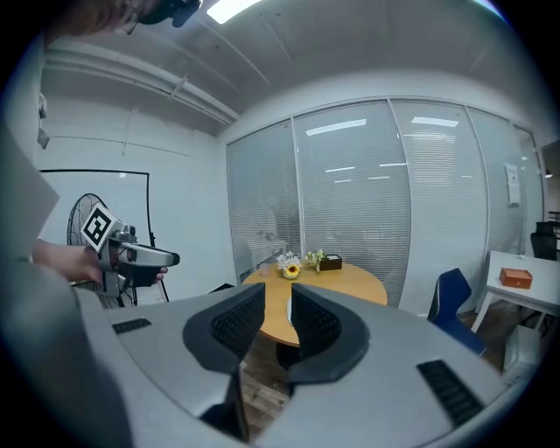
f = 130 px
### Is the spot at 299,220 farther from the camera than the spot at 228,244?
No.

### what is distance of the spot at 273,232 to the camera
In centimetres, please.
Roughly 166 centimetres.

### What is the depth value of the spot at 315,191? In centimetres, please.
Roughly 138 centimetres.

### Please give distance of the spot at 299,220 from the spot at 287,257. In centimetres, please.
Roughly 54 centimetres.

### What's the depth of the spot at 339,130 in this frame? In centimetres, please.
Roughly 119 centimetres.

### If I'm looking through this camera, how far away is the spot at 358,127? In centimetres, please.
Roughly 109 centimetres.

### Depth to the spot at 287,257, please. In centimetres, please.
Roughly 105 centimetres.

### How far apart, point to point, are the spot at 273,232 and the spot at 315,191? In centimetres, please.
Roughly 71 centimetres.

